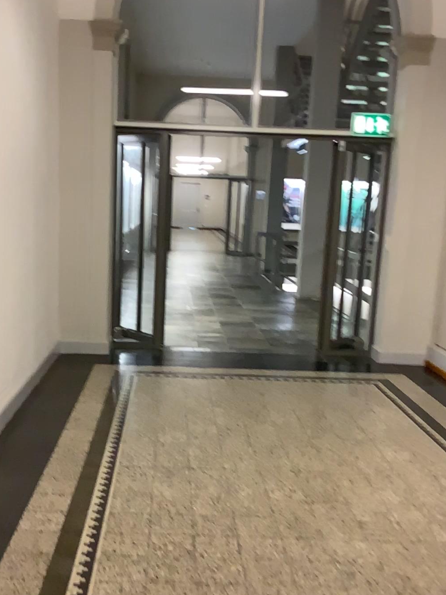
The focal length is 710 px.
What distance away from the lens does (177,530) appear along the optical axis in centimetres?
322

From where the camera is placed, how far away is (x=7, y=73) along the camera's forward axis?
4.26m

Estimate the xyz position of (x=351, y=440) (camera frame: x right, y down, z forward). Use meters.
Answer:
(0.83, 0.93, 4.61)

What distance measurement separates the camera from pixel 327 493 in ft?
12.3

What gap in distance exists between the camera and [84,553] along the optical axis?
2.96 metres

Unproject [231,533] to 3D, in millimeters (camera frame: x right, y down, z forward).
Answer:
(38, 1084, 3225)

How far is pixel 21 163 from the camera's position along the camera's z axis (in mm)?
4756

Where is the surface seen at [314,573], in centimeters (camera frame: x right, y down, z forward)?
(38, 115, 293)

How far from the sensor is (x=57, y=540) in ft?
10.00

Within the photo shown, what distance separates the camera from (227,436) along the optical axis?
4.53 metres

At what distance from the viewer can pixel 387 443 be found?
180 inches

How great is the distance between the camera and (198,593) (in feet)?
8.91
